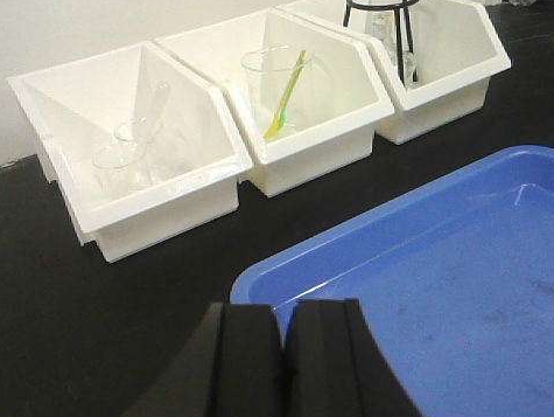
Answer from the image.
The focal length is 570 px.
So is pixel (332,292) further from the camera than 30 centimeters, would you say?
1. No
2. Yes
2
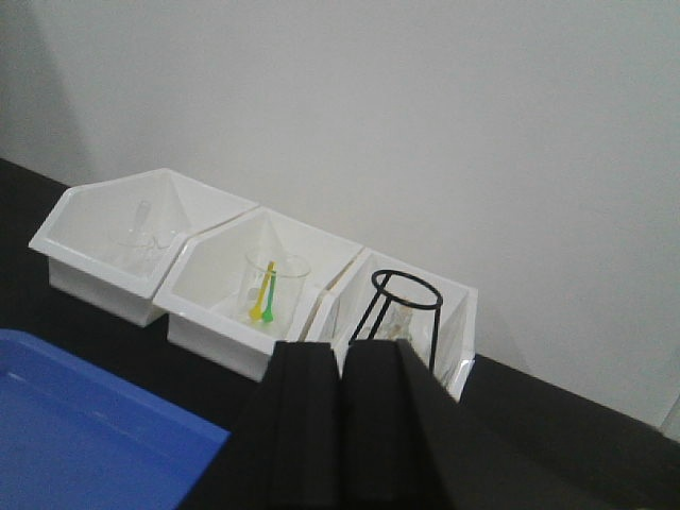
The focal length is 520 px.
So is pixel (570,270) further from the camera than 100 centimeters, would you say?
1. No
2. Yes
1
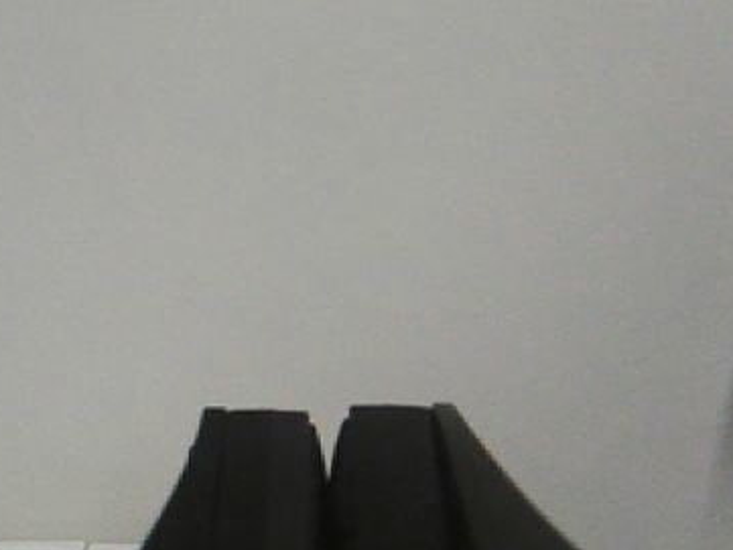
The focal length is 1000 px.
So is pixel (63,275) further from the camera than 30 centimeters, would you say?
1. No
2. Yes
2
